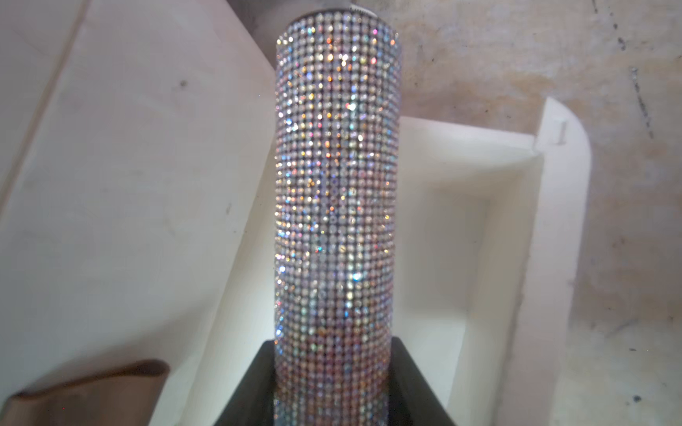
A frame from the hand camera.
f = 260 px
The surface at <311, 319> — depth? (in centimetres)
6.7
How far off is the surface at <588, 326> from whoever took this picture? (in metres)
0.147
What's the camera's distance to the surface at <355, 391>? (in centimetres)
6.8
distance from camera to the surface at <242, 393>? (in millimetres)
62
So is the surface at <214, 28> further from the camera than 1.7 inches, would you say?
Yes.
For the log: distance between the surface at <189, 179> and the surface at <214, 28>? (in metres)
0.052
